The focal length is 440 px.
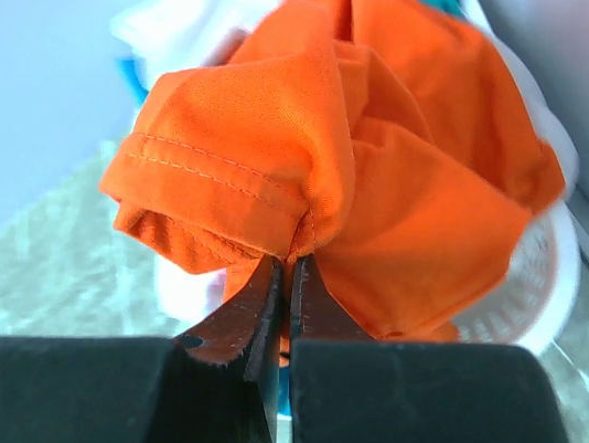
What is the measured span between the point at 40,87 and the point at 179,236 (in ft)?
1.095

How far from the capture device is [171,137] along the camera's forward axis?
4.96 inches

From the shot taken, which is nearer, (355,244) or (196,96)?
(196,96)

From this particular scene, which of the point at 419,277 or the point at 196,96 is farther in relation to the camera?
the point at 419,277

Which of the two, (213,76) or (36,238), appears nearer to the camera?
(213,76)

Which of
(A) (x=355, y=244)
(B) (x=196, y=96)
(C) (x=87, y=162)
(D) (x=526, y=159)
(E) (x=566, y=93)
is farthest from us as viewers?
(C) (x=87, y=162)

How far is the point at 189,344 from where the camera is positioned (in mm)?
74

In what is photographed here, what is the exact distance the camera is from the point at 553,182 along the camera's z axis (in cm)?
21.7

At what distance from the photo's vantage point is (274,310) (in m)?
0.096

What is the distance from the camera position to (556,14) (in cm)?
20.6

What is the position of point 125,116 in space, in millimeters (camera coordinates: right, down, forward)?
(-181, -112, 464)

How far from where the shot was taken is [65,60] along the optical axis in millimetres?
372

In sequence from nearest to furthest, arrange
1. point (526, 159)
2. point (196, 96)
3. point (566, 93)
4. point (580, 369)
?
point (196, 96), point (526, 159), point (566, 93), point (580, 369)

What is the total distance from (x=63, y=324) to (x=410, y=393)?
525 millimetres

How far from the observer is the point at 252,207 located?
0.127 meters

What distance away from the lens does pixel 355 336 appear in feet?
0.255

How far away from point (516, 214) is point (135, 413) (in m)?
0.176

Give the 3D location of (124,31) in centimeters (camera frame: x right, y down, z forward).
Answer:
(-13.2, -14.7, 33.2)

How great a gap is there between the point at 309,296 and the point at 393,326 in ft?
0.242

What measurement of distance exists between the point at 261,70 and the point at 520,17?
0.193 m

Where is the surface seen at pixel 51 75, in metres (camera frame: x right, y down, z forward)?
(-0.214, -0.128, 0.380)

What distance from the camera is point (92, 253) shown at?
472 mm

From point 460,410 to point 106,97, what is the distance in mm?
466
